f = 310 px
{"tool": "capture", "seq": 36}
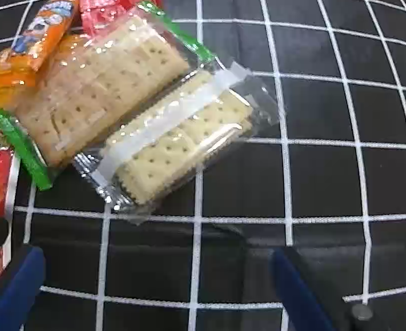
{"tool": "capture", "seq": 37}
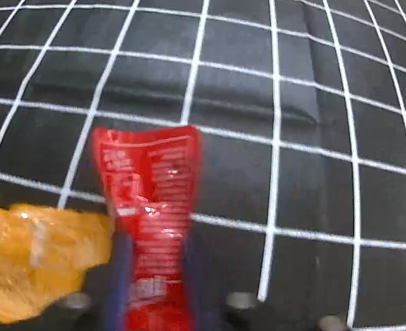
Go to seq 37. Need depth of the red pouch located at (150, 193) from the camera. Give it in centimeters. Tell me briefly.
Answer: Maybe 12.9 cm.
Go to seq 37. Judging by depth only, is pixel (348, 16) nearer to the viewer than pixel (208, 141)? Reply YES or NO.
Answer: NO
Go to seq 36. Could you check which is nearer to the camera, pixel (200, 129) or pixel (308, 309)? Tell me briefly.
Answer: Pretty sure it's pixel (308, 309).
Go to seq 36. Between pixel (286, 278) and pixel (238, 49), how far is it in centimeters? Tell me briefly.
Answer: Around 15.4 cm, point to point.
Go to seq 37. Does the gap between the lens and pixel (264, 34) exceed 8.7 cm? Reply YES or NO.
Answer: YES
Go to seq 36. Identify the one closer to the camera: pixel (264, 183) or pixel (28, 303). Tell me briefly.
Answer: Pixel (28, 303) is closer.
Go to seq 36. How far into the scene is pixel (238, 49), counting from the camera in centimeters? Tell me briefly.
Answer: Around 19.8 cm.
